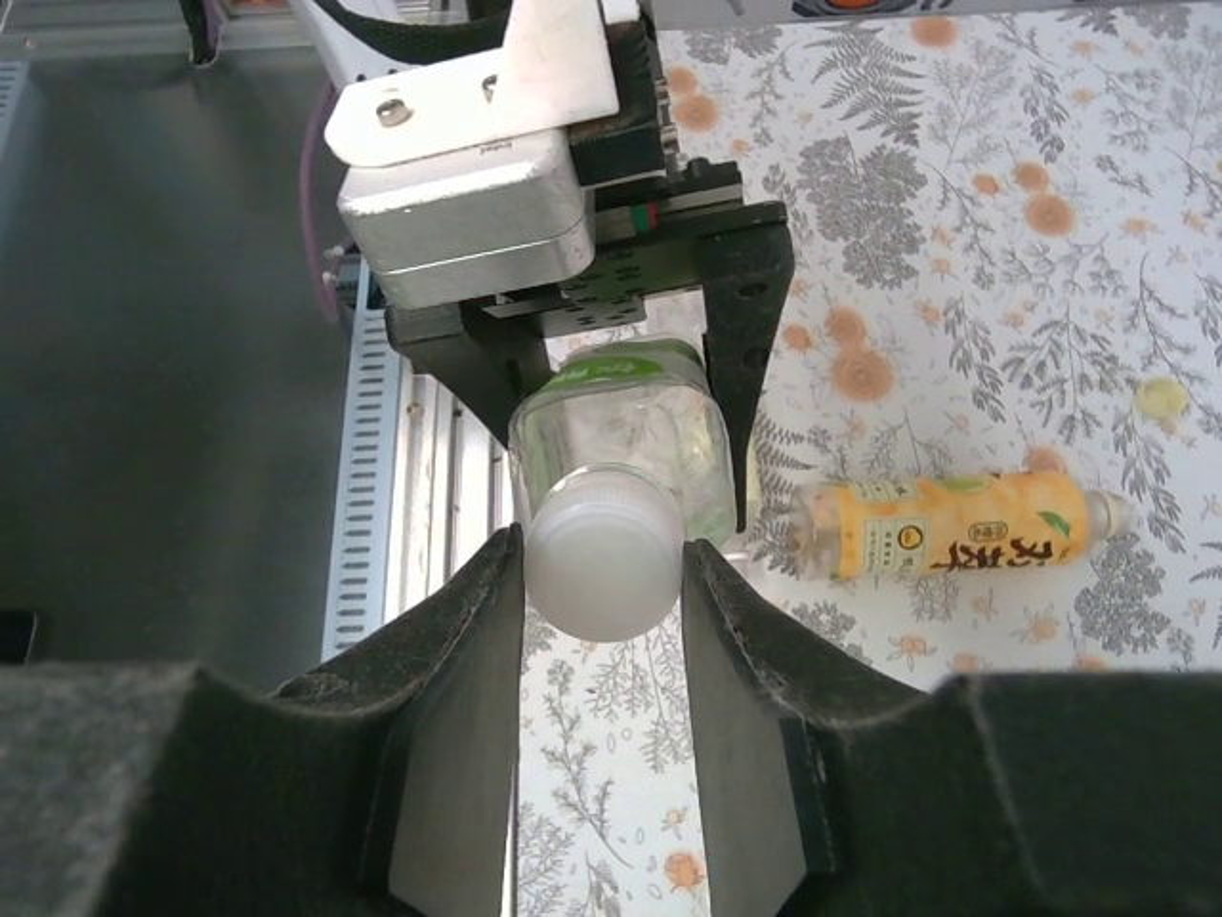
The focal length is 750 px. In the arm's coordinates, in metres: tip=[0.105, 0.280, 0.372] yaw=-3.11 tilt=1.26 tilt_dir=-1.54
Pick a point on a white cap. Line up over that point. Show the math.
White cap: at (604, 539)
Spot straight below the gripper: (606, 552)
Gap right in the image ≈ 0.000 m
Gap up in the image ≈ 0.002 m
Image right, in the arm's axes = (cos(yaw), sin(yaw)) = (cos(-3.11), sin(-3.11)) = (-1.000, -0.032)
Image up, in the arm's axes = (-sin(yaw), cos(yaw)) = (0.032, -1.000)
Move = gap right × image right + gap up × image up = 0.000 × (-1.000, -0.032) + 0.002 × (0.032, -1.000) = (0.000, -0.002) m
Target = tip + move = (0.105, 0.280) + (0.000, -0.002) = (0.105, 0.278) m
Length of the move = √(0.000² + (-0.002)²) = 0.002 m
Already lined up (within 0.02 m)? 0.002 < 0.02, so yes
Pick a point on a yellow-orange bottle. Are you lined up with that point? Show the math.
Yellow-orange bottle: at (986, 520)
Spot straight below the gripper: (606, 552)
Gap right in the image ≈ 0.223 m
Gap up in the image ≈ 0.098 m
Image right, in the arm's axes = (cos(yaw), sin(yaw)) = (cos(-3.11), sin(-3.11)) = (-1.000, -0.032)
Image up, in the arm's axes = (-sin(yaw), cos(yaw)) = (0.032, -1.000)
Move = gap right × image right + gap up × image up = 0.223 × (-1.000, -0.032) + 0.098 × (0.032, -1.000) = (-0.220, -0.105) m
Target = tip + move = (0.105, 0.280) + (-0.220, -0.105) = (-0.115, 0.175) m
Length of the move = √((-0.220)² + (-0.105)²) = 0.244 m
Lined up (within 0.02 m)? 0.244 ≥ 0.02, so no
